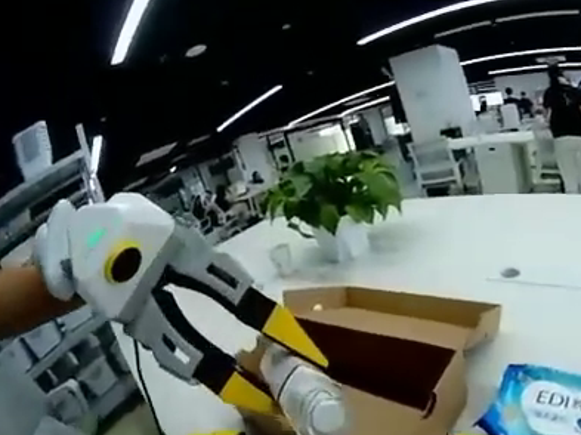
Distance of the surface at (x=448, y=142) from the lens? Tell me briefly.
The z-distance from the camera to the surface at (x=448, y=142) is 9.9 feet.
Quick one: depth of the surface at (x=457, y=160)? Tell me briefly.
Looking through the camera, the surface at (x=457, y=160) is about 10.1 feet away.
Depth of the surface at (x=294, y=410) from the viewer? Tell me briefly.
The distance from the camera to the surface at (x=294, y=410) is 0.4 feet.
How far back from the lens is the surface at (x=105, y=207)? Tell me briefly.
From where the picture was taken, the surface at (x=105, y=207) is about 0.5 feet away.
What depth would a depth sensor at the camera report for the surface at (x=105, y=129)? Tell me briefly.
The z-distance from the camera to the surface at (x=105, y=129) is 13.3 feet.
Estimate how far from the lens the surface at (x=225, y=293) is. Tell me briefly.
The surface at (x=225, y=293) is at a depth of 0.6 feet.
